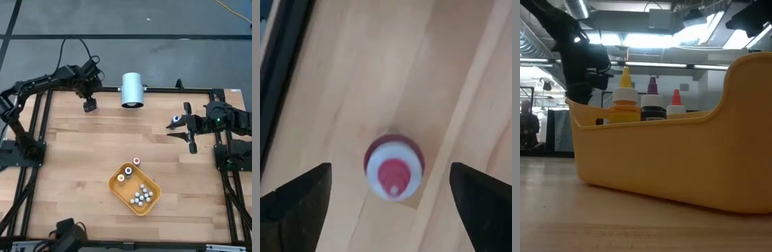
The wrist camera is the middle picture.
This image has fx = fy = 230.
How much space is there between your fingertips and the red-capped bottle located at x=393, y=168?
I'd put it at 0.1 inches.
